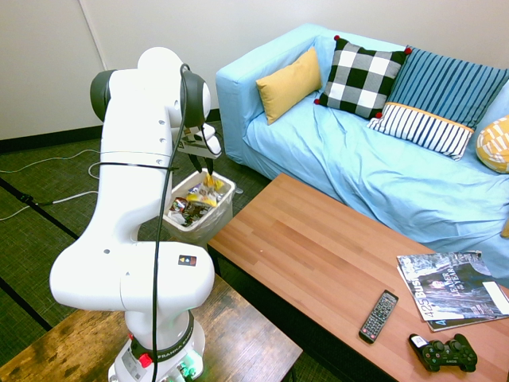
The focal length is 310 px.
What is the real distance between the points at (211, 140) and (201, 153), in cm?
8.3
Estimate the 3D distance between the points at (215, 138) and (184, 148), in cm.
15.2
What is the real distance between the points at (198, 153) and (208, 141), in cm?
9.1
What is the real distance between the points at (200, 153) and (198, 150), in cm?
1.7
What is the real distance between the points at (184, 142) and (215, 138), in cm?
13.9
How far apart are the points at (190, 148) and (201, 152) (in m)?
0.053
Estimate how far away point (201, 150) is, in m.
1.129
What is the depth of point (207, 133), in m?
1.073
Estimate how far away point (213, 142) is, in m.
1.089
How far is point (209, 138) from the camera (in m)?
1.073
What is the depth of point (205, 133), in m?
1.073
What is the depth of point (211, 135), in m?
1.081
